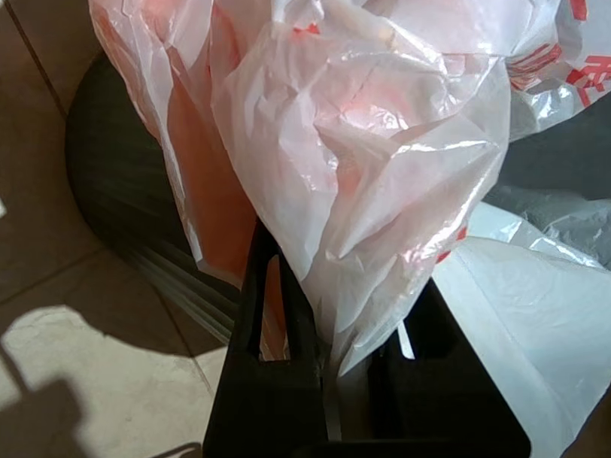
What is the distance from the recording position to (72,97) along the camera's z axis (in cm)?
35.5

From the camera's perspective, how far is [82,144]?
0.339 meters

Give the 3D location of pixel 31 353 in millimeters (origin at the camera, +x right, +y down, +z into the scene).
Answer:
(-206, 93, 353)

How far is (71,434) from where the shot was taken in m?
0.375

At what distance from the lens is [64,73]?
350 mm

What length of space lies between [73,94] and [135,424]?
273mm

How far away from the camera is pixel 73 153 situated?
350 mm

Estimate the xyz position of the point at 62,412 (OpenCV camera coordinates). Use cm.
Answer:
(-19.1, 14.4, 37.0)

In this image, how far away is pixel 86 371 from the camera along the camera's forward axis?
0.379 meters

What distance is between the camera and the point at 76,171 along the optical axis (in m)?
0.348

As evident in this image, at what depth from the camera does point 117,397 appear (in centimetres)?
39.5

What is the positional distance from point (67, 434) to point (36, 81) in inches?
10.66

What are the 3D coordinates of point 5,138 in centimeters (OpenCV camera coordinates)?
(-21.2, -6.4, 33.3)

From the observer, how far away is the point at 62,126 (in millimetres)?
354

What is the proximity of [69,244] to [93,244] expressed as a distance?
0.018m
